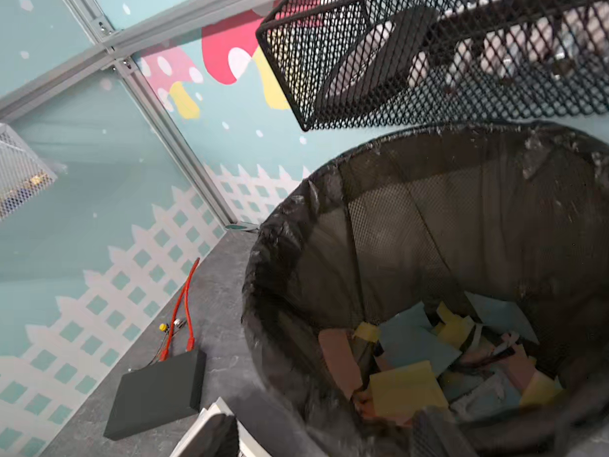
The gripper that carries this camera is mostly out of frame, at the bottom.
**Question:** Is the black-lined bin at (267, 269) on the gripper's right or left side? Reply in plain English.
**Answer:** To reach the black-lined bin at (267, 269), the hand has to go left.

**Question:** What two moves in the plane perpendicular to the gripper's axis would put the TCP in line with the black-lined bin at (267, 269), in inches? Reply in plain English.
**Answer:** The in-plane displacement from the gripper axis to the black-lined bin at (267, 269) amounts to 1.9 in left and 2.0 in down.

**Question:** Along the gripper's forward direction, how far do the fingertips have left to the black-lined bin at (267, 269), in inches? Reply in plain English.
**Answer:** The gripper's remaining advance to be level with the black-lined bin at (267, 269) is 7.1 in.

